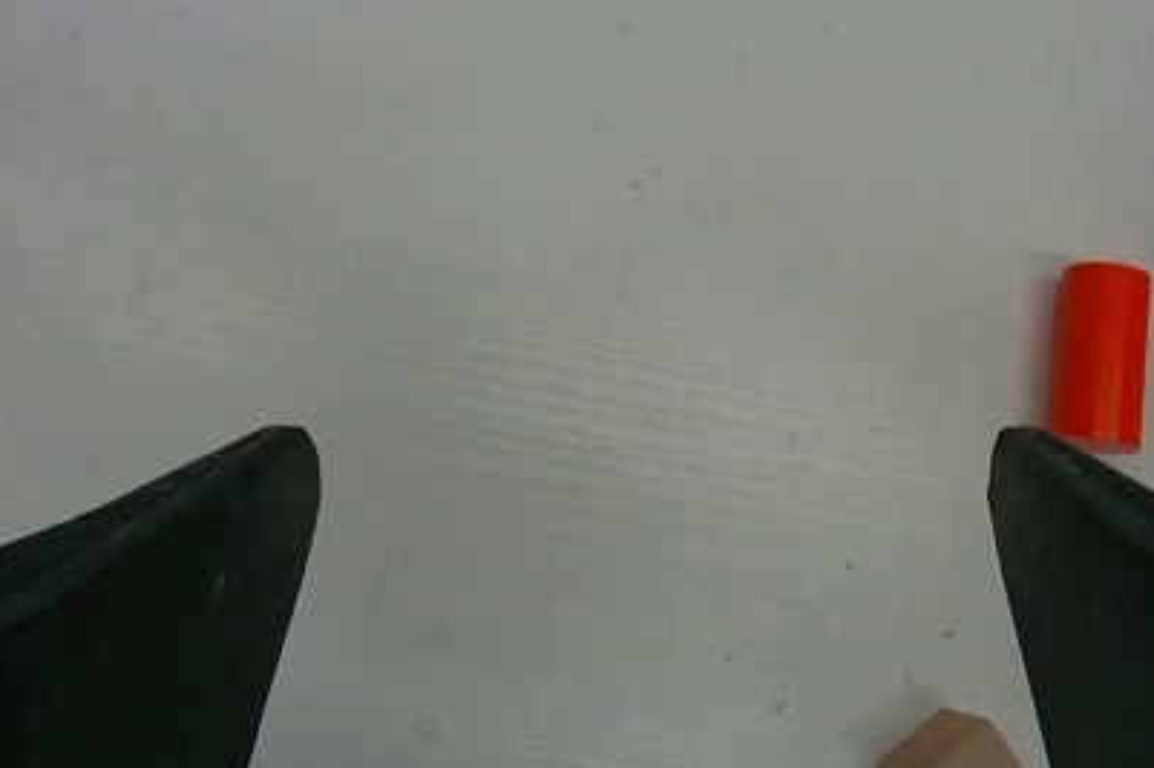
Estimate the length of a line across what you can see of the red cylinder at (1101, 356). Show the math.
Real size ≈ 2.6 cm
Edge pixels: (1049, 352), (1146, 360)
Size in pixels = √((1146 − 1049)² + (360 − 352)²) = 97 px
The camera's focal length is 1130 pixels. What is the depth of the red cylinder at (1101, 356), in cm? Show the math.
Distance from the camera = focal length × real size / size in pixels = 1130 × 2.6 / 97 = 30.3 cm
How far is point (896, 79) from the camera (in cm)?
33.0
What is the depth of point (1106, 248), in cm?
33.8
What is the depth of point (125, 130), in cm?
26.7
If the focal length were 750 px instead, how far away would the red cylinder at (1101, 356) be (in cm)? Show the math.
Distance from the camera = focal length × real size / size in pixels = 750 × 2.6 / 97 = 20.1 cm
